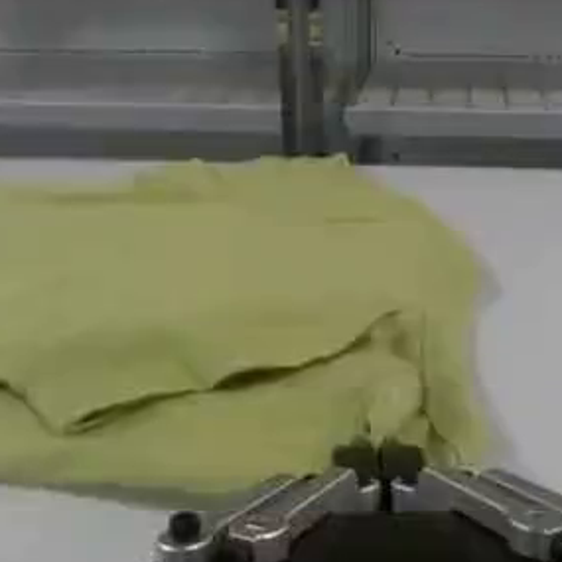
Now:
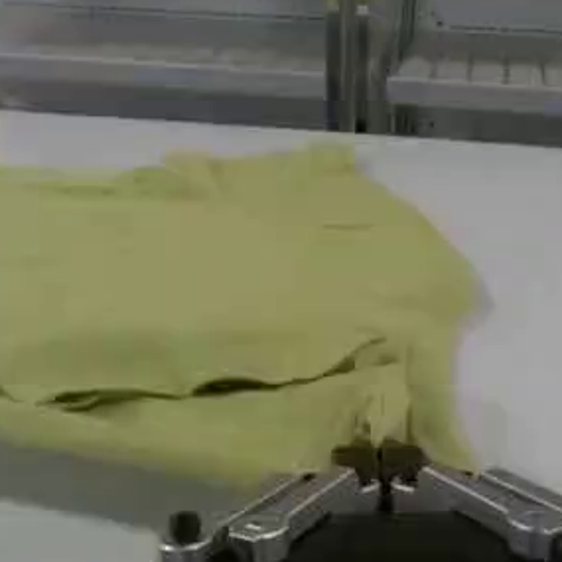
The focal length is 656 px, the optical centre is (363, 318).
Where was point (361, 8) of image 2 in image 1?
[314, 43]
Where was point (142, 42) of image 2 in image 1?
[90, 82]
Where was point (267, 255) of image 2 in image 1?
[213, 306]
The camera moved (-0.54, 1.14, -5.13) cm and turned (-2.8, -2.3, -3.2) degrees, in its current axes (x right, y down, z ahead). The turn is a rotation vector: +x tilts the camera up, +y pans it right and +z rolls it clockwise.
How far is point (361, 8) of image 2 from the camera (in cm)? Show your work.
In image 1: (314, 43)
Lens distortion: small
With the camera's turn undone = (314, 43) rotated by (2.8, 2.3, 3.2) degrees = (356, 3)
Shift in x = 356 - 361 = -5 px, too small to triangulate
Depth ~ 86.3 cm
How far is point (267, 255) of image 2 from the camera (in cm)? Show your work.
In image 1: (213, 306)
Lens distortion: small
With the camera's turn undone = (213, 306) rotated by (2.8, 2.3, 3.2) degrees = (242, 267)
Shift in x = 242 - 267 = -25 px
Pixels from centre = 242 - 363 = -121 px
Depth = (focal length * move right - pixels from centre * move ahead) / shift = (656 * (-0.54) - (-121) * (-5.13)) / (-25) = (-354.24 - 620.73) / (-25) = -974.97 / (-25) = 39.0 cm
